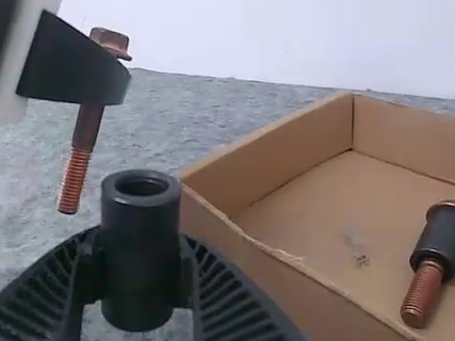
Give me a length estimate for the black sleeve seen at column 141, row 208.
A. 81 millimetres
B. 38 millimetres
B.
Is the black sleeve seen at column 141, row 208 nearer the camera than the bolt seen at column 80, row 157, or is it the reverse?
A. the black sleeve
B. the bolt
A.
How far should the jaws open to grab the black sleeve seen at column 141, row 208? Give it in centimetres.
1.9 centimetres
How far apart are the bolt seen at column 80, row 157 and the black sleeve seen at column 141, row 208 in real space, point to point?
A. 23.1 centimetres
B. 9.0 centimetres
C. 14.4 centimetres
B.
